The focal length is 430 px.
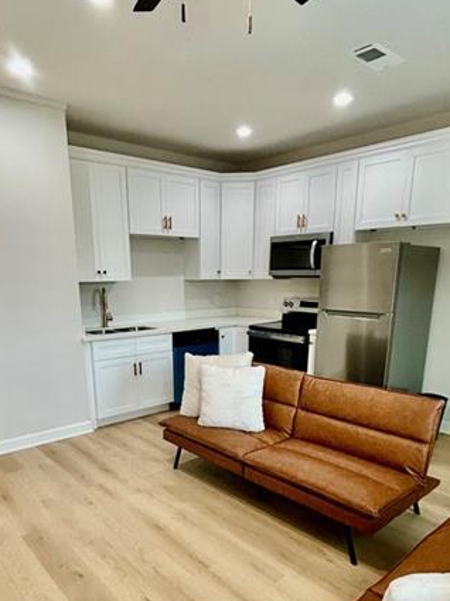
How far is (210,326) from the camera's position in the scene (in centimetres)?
488

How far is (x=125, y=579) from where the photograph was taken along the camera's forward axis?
6.23 feet

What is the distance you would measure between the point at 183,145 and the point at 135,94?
1.53 meters

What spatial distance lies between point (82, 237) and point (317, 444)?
2866mm

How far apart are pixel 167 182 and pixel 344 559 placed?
396 cm

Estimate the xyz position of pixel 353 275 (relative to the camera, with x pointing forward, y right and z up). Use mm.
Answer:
(4027, 1130, 165)

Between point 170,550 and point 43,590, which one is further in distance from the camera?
point 170,550

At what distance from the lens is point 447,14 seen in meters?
2.73

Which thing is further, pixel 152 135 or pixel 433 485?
pixel 152 135

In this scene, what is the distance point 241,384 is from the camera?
291 cm

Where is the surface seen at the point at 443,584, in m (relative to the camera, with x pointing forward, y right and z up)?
(0.89, 0.50, -0.65)

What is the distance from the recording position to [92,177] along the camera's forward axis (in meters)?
4.27

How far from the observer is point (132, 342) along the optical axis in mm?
4194

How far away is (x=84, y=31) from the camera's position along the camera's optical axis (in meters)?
2.76

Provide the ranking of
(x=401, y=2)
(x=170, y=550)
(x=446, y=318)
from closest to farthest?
(x=170, y=550), (x=401, y=2), (x=446, y=318)

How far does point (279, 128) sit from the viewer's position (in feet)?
15.1

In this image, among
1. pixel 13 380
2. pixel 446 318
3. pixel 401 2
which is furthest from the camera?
pixel 446 318

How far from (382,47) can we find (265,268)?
2.52m

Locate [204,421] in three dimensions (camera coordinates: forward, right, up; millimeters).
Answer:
(2924, -148, -868)

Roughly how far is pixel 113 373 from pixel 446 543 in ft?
10.5

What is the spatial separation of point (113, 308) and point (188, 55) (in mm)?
2520

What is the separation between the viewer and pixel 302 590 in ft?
6.06

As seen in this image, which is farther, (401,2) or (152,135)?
(152,135)
